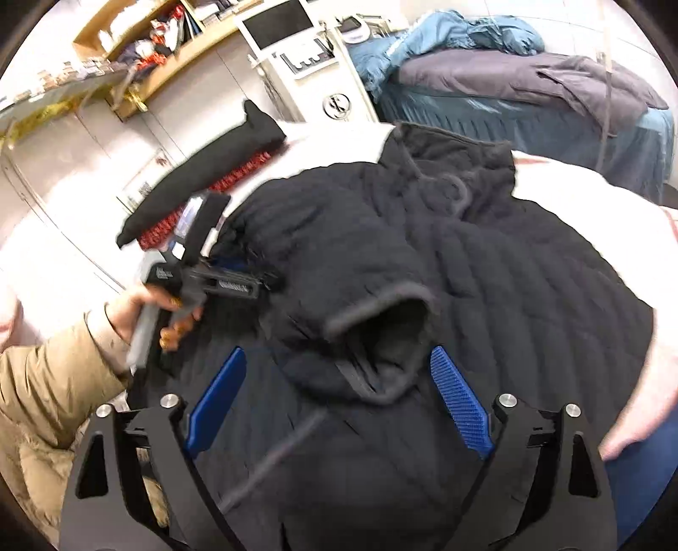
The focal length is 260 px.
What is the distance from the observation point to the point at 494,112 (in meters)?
0.625

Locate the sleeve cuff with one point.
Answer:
[381, 321]

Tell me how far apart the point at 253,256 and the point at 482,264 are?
0.810 ft

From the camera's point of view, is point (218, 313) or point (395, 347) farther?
point (218, 313)

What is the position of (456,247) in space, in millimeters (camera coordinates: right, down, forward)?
(84, -23, 171)

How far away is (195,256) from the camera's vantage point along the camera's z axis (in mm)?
238

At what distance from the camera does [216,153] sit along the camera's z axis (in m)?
0.599

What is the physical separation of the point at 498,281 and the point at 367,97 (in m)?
1.325

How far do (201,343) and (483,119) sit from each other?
1040mm

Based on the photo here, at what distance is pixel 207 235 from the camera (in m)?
0.245

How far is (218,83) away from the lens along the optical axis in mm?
1215

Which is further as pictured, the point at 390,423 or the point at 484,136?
the point at 484,136

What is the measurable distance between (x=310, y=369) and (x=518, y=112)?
0.881 meters

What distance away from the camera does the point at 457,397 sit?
9.2cm

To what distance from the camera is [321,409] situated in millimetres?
196

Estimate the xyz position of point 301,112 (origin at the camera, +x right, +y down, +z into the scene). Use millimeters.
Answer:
(-180, -816, 1072)

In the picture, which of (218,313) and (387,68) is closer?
(218,313)

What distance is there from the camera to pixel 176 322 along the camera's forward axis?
0.855 ft
